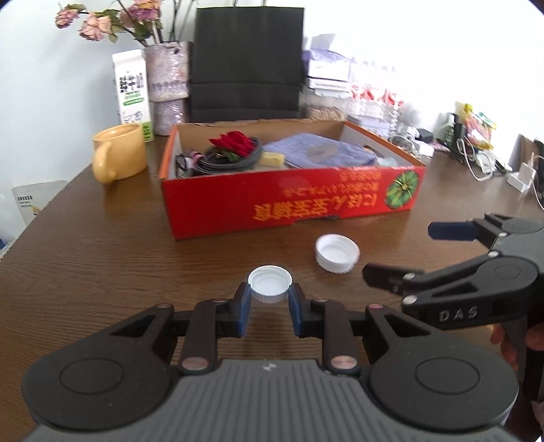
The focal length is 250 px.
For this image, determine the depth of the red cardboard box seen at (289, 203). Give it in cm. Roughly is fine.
About 27 centimetres from the camera.
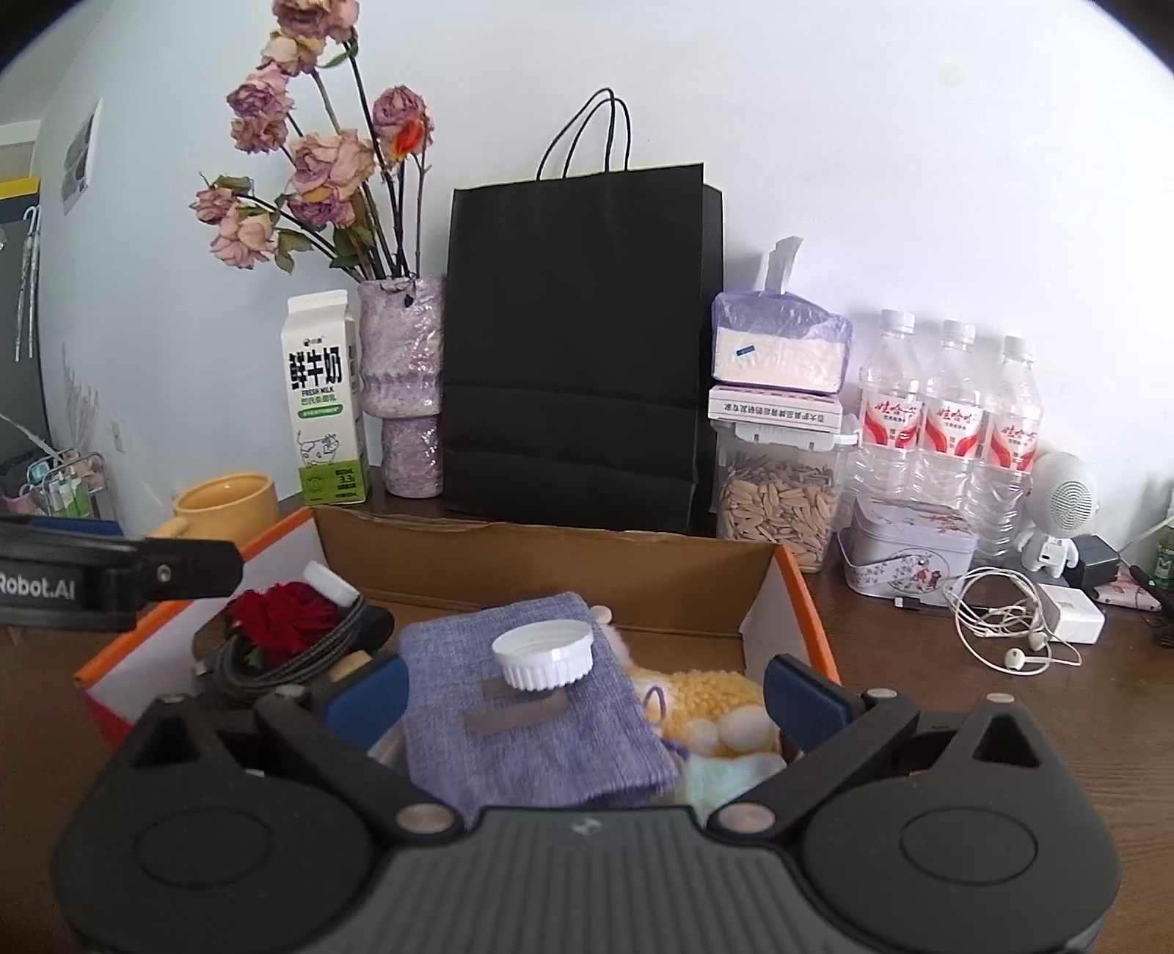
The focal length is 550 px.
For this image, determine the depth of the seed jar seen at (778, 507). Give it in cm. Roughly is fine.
About 42 centimetres from the camera.
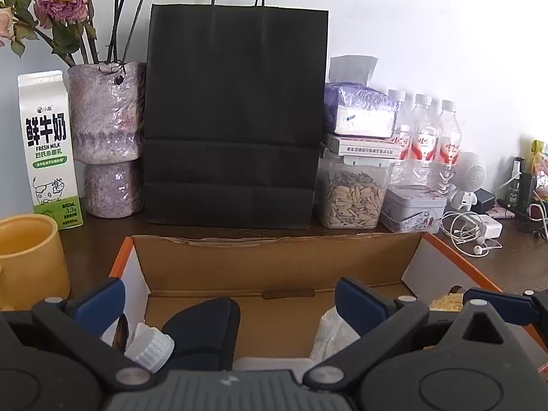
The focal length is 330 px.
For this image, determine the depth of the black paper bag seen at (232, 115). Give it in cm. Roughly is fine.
About 46 centimetres from the camera.
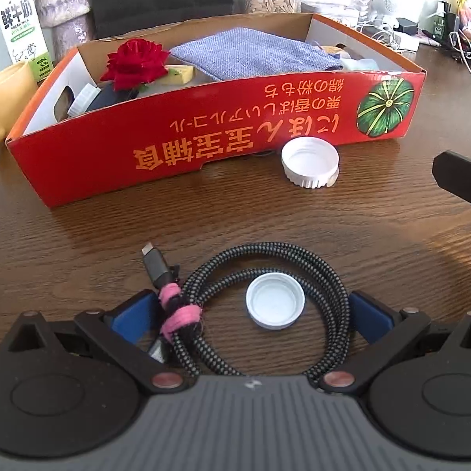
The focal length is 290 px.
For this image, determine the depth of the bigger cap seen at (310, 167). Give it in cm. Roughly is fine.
About 21 centimetres from the camera.
